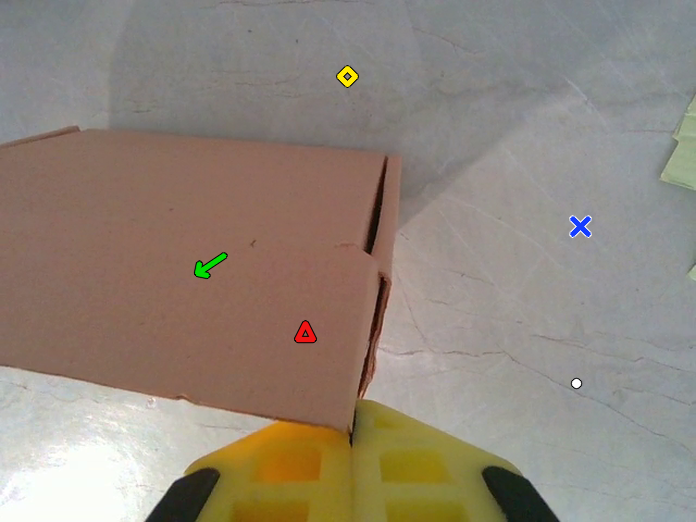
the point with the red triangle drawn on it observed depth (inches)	3
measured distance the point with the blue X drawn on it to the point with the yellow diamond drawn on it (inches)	5
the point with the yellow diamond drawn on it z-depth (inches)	7
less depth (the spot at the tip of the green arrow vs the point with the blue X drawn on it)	spot at the tip of the green arrow
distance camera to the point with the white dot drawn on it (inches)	8
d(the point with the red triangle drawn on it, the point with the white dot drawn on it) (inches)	7
